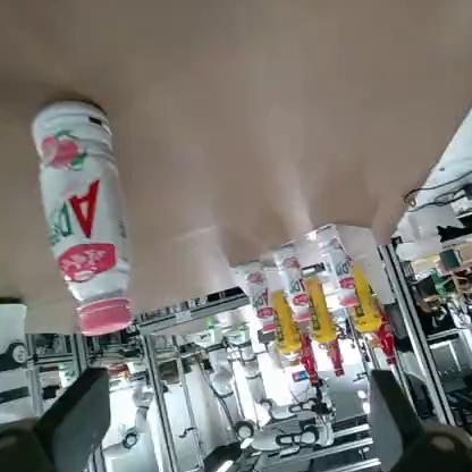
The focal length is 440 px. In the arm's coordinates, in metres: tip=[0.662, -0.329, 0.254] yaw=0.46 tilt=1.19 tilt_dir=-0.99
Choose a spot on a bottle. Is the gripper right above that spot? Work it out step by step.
Bottle: at (83, 220)
Spot straight below the gripper: above the picture
Gap right in the picture: about -0.104 m
Gap up in the picture: about -0.174 m
Picture right, in the arm's axes = (cos(yaw), sin(yaw)) = (cos(0.46), sin(0.46)) = (0.896, 0.444)
Picture up, in the arm's axes = (-sin(yaw), cos(yaw)) = (-0.444, 0.896)
Move = gap right * picture right + gap up * picture up = -0.104 * (0.896, 0.444) + (-0.174) * (-0.444, 0.896) = (-0.016, -0.202) m
Goal = tip + move = (0.662, -0.329) + (-0.016, -0.202) = (0.646, -0.531) m
Length of the move = sqrt((-0.016)^2 + (-0.202)^2) = 0.203 m
Lined up (within 0.02 m)? 0.203 >= 0.02, so no
